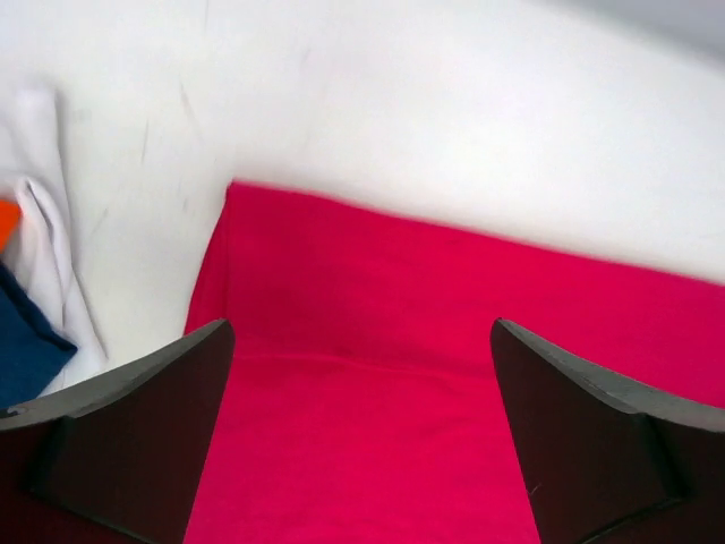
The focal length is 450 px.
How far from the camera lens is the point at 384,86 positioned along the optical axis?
345 mm

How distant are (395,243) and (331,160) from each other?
0.079 m

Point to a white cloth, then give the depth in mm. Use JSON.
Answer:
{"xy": [45, 227], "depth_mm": 276}

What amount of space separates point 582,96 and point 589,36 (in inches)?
2.21

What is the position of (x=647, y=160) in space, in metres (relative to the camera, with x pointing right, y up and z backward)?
(0.232, 0.098, -0.362)

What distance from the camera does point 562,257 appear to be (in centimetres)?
34.0

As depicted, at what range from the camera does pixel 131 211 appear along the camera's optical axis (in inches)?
12.41

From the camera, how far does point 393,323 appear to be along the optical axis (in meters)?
0.324

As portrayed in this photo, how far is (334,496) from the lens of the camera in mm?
305

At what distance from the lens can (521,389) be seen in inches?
4.87

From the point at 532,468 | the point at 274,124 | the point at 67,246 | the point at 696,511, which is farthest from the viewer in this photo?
the point at 274,124

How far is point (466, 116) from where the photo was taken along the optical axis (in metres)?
0.349

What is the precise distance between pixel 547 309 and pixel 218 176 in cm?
26.3

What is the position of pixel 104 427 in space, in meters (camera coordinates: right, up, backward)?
(-0.046, -0.026, -0.078)

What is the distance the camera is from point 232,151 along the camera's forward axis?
327mm

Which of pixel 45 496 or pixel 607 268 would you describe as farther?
pixel 607 268

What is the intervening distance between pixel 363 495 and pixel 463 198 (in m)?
0.228

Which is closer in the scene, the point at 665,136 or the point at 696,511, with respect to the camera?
the point at 696,511

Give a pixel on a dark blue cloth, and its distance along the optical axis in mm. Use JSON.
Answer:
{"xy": [24, 346], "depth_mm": 260}
